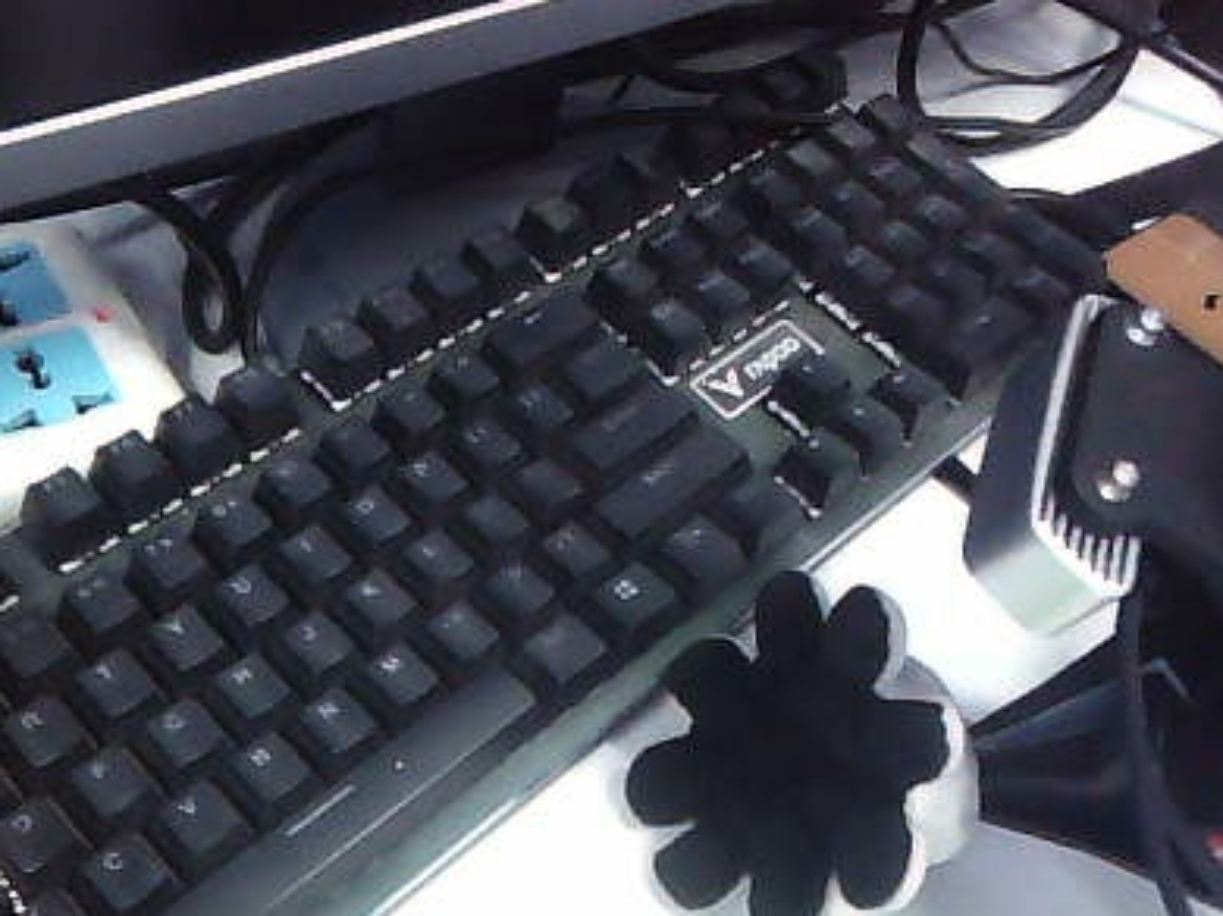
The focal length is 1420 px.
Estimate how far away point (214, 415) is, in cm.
36.1
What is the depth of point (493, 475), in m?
0.366
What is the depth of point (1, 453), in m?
0.371
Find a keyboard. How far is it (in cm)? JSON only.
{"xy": [312, 625], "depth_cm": 33.5}
